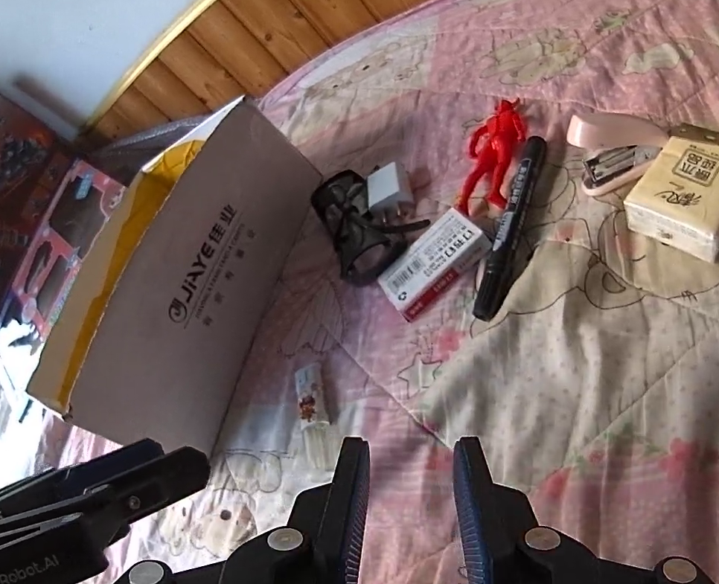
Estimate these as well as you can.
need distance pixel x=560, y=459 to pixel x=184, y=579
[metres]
0.163 m
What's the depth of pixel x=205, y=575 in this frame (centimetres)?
7.1 cm
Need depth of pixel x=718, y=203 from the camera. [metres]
0.165 m
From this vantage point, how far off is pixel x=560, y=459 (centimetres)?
17.6 cm
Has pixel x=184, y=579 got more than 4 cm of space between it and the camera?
Yes
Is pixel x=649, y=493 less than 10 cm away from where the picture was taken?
No
